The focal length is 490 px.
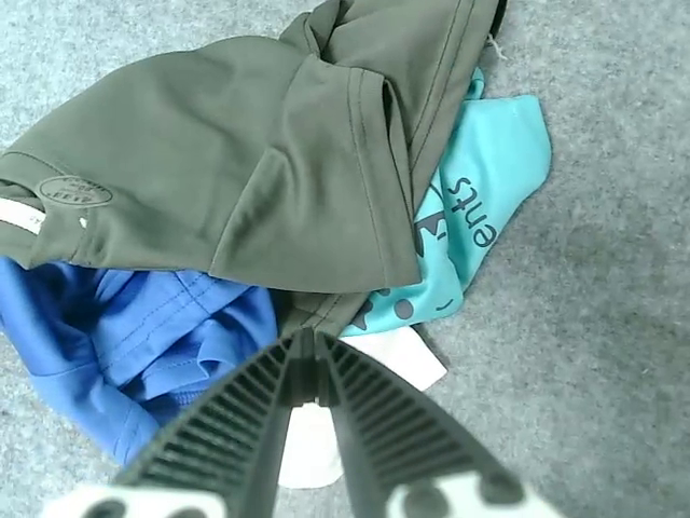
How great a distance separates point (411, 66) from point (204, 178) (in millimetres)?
121

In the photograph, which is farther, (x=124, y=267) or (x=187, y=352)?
(x=187, y=352)

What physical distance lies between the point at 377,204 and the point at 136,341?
134 millimetres

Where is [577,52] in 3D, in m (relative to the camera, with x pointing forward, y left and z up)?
(0.291, -0.139, 0.124)

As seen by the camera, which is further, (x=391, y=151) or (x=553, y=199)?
(x=553, y=199)

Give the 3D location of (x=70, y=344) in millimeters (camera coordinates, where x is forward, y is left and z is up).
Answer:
(229, 128, -40)

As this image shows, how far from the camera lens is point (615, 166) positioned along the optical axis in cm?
28.0

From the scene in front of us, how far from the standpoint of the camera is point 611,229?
0.909 ft

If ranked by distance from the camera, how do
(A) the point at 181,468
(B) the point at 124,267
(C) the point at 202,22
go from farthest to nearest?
(C) the point at 202,22 → (B) the point at 124,267 → (A) the point at 181,468

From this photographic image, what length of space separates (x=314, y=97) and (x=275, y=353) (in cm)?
16.5

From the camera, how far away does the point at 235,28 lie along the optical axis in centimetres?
32.4

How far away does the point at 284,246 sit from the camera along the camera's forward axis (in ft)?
0.788

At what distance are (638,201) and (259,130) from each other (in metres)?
0.216

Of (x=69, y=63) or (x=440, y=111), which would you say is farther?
(x=69, y=63)

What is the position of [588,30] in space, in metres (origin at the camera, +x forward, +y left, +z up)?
(0.291, -0.146, 0.137)

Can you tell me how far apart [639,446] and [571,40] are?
0.234 meters

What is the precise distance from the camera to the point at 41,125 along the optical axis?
253 mm

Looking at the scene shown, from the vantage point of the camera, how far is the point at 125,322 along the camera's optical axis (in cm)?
23.3

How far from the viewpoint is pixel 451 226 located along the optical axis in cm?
28.1

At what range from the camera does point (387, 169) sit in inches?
9.89

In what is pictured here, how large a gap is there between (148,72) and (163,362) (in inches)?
6.03

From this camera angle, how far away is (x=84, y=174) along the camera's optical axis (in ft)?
0.799

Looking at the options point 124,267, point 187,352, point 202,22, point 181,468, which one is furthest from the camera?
point 202,22
